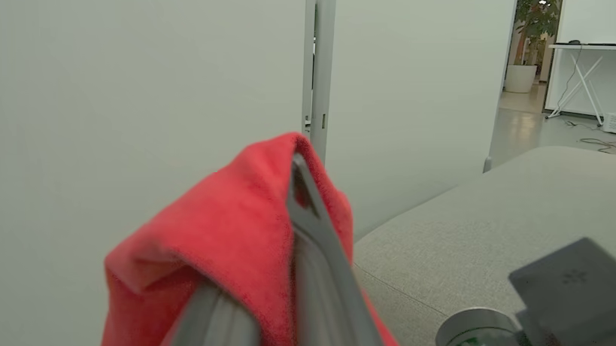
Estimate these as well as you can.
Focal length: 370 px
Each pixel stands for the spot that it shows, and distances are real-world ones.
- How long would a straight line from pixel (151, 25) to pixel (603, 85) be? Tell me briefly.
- roughly 417.9 cm
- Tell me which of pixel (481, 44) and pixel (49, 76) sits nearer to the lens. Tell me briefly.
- Looks like pixel (49, 76).
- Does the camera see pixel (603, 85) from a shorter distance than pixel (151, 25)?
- no
